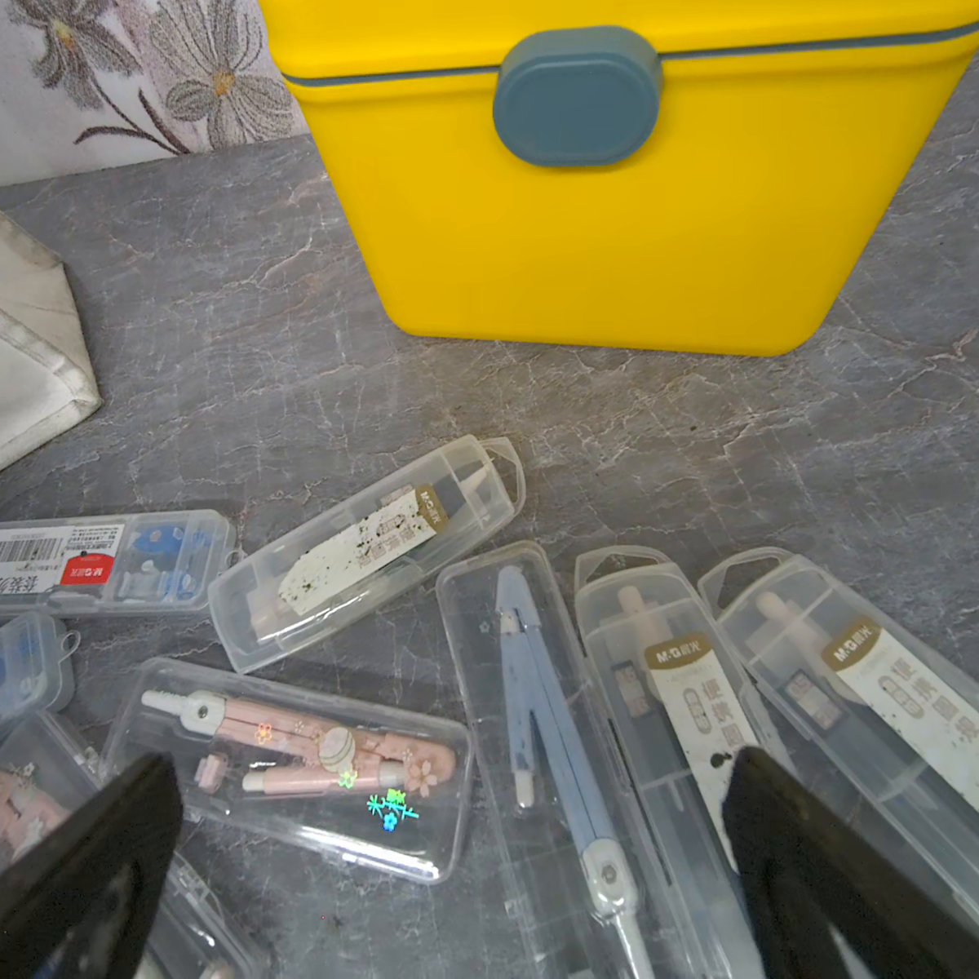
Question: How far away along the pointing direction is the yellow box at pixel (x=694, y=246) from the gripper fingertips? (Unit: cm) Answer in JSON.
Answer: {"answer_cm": 15.4}

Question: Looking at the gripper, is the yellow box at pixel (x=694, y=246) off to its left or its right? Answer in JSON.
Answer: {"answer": "right"}

